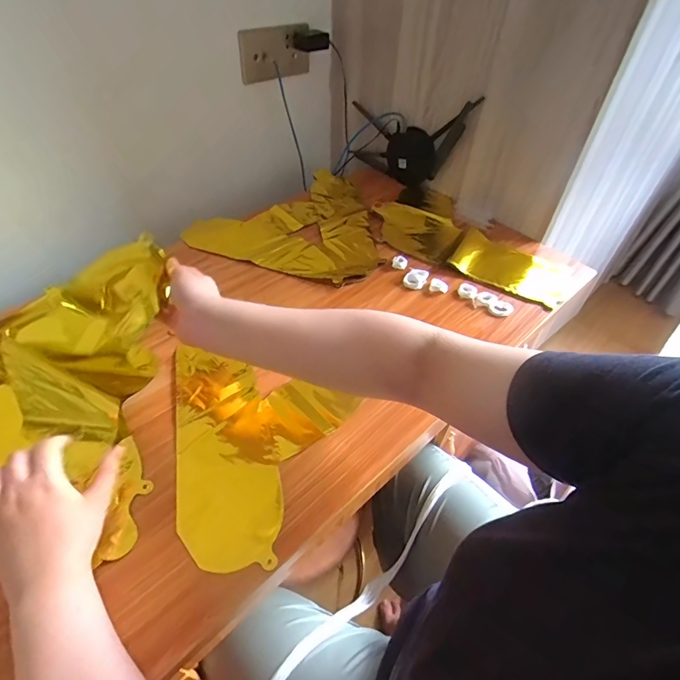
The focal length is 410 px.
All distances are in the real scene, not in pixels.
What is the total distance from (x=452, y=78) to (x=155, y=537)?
84.6cm

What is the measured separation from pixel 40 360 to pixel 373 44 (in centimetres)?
83.2

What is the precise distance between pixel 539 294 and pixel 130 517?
25.63 inches

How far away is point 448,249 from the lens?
32.08 inches

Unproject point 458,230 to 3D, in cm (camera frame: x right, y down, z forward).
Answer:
(23.0, -21.4, 79.9)

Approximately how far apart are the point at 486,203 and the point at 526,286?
1.257ft

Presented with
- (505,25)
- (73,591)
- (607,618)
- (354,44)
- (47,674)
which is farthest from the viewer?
(354,44)

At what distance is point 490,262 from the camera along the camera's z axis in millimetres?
734

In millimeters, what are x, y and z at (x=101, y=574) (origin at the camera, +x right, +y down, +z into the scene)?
(-223, 219, 384)

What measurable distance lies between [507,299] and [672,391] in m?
0.437

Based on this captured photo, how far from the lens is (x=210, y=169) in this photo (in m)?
1.029

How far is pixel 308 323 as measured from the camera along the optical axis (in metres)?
0.418

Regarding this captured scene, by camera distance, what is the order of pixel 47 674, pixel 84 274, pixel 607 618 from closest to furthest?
pixel 607 618, pixel 47 674, pixel 84 274

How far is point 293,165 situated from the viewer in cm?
95.7

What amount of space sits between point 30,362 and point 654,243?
2.121m

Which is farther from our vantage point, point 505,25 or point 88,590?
point 505,25

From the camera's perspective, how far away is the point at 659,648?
0.179m

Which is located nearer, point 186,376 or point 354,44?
point 186,376

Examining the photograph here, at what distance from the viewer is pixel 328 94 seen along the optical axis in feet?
3.242

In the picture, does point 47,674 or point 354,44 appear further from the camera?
point 354,44

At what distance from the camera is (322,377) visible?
0.433 metres

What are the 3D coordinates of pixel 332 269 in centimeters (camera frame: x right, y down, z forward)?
(-1.3, -12.4, 72.1)

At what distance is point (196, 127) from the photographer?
97.4cm
